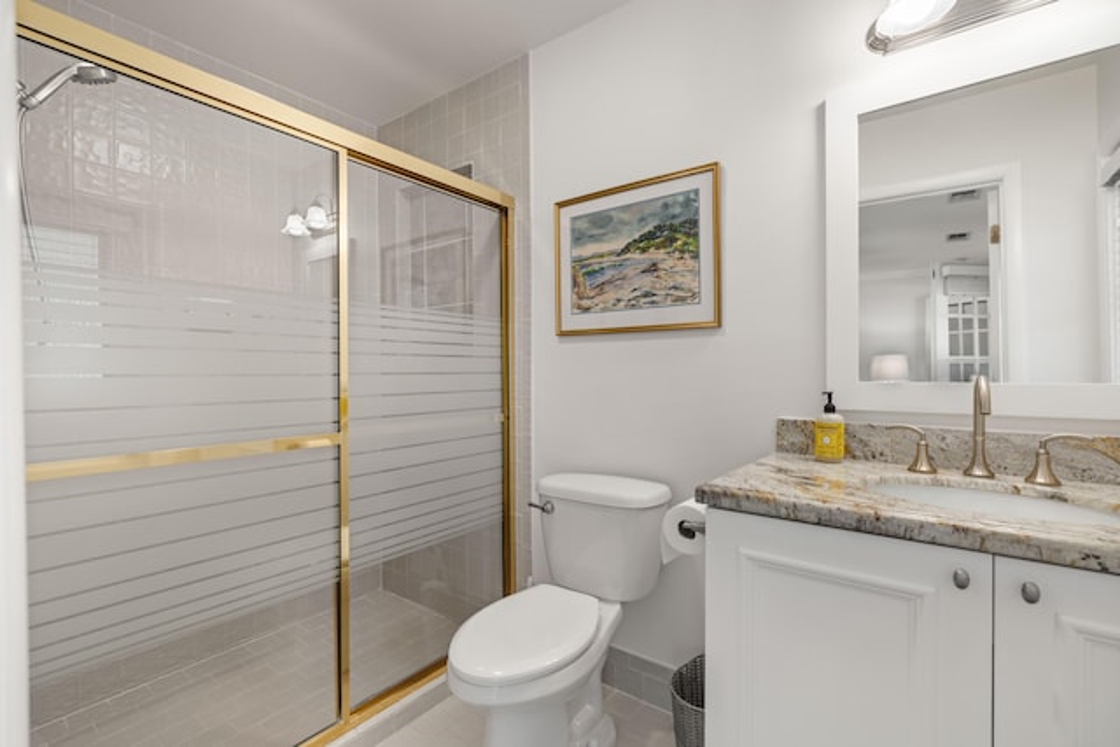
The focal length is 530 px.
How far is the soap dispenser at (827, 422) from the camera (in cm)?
138.8
